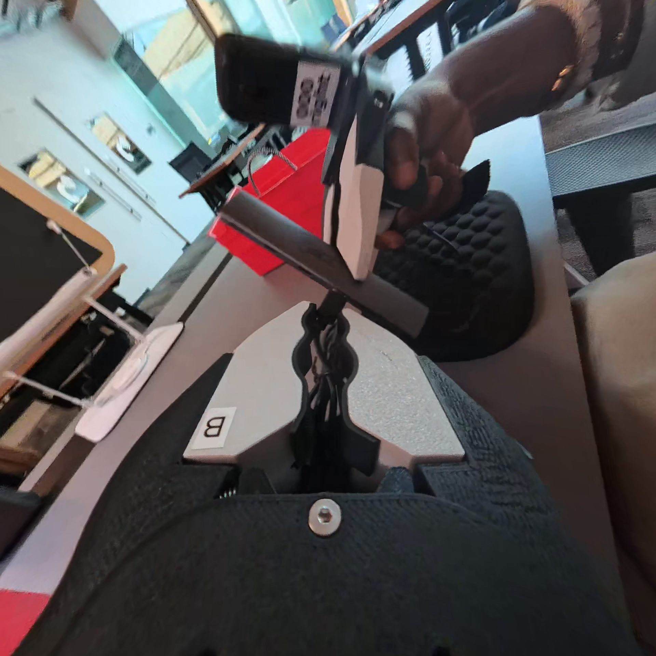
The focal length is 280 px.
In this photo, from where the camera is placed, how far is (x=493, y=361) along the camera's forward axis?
0.577ft

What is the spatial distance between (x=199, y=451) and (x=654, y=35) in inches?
13.18

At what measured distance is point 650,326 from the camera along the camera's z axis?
0.443ft

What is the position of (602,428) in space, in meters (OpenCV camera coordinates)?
(0.131, 0.048, 0.132)

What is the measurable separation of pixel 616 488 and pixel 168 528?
17.3cm

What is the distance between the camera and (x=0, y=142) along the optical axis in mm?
3259

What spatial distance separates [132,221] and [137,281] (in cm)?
93.4

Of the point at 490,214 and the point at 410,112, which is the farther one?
the point at 490,214

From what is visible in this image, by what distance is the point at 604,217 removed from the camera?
320 mm

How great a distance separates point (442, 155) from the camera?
18.4cm

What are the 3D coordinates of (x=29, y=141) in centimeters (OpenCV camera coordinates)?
(-373.8, -233.3, 345.1)

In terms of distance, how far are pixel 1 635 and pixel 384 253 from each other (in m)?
0.395

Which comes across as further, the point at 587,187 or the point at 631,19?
the point at 587,187

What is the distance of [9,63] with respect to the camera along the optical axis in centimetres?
334.5

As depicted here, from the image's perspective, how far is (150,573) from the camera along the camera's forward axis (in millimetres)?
43

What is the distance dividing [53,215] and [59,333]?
1.236 meters

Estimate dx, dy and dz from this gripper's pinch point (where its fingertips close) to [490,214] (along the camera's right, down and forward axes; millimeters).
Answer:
(137, -86, 87)

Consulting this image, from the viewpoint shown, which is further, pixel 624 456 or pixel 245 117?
pixel 245 117

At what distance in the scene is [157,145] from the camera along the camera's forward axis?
4648 millimetres

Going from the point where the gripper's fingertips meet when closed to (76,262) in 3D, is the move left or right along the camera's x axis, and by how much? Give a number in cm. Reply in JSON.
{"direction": "left", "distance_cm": 40.0}

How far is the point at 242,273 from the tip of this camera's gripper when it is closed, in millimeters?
432

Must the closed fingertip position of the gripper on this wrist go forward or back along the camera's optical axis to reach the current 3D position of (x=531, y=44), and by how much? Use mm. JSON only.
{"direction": "forward", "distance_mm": 32}

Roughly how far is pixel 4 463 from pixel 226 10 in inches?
272.34

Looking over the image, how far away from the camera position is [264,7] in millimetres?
4740

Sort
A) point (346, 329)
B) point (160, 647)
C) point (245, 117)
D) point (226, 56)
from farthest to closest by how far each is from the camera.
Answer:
point (245, 117) → point (226, 56) → point (346, 329) → point (160, 647)

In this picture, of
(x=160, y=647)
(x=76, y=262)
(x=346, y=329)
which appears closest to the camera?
(x=160, y=647)

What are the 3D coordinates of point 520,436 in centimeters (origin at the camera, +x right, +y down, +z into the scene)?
(10.1, 5.7, 14.5)
